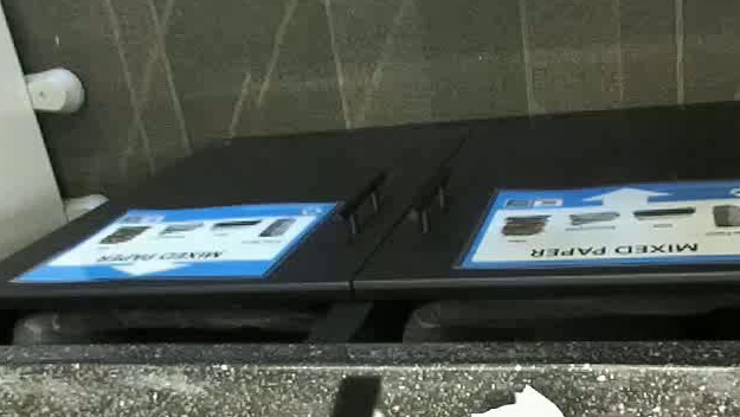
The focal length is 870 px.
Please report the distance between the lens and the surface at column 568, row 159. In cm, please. Around 107.0 cm.
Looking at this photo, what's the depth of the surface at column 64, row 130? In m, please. About 1.670 m.
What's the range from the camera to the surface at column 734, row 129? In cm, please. It's about 108.9 cm away.
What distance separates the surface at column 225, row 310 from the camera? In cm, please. Looks like 84.1 cm.
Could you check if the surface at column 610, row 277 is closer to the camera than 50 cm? no
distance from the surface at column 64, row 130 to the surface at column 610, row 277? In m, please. Approximately 1.234 m.
